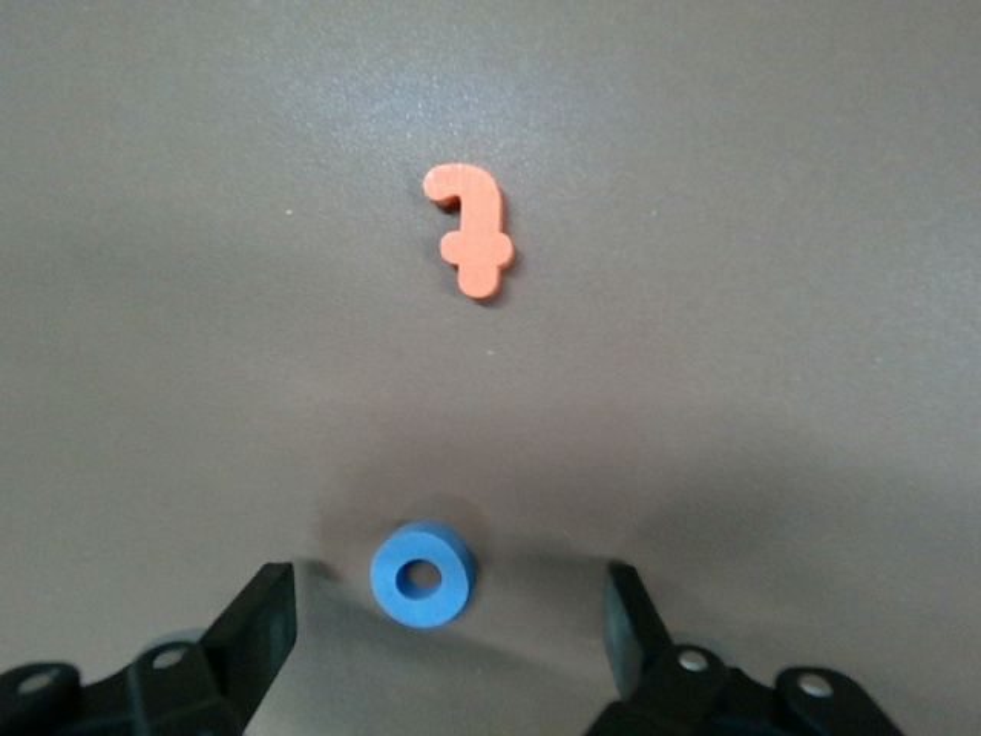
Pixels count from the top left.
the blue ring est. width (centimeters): 2.6
